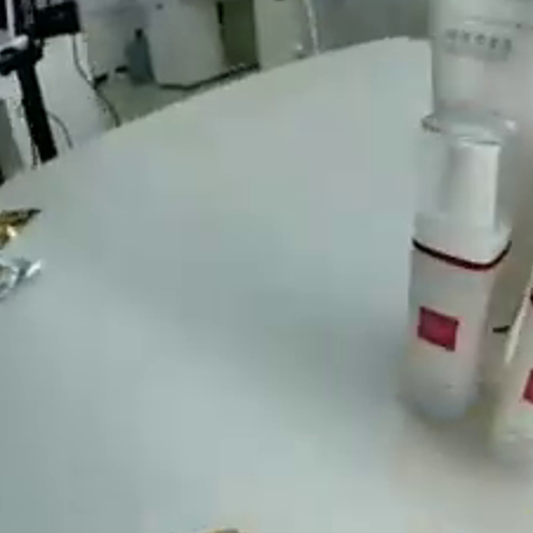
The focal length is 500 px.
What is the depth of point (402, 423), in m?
0.199
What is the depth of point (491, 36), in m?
0.130
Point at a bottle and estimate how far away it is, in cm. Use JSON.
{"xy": [461, 246], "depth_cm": 14.4}
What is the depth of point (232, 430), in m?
0.199
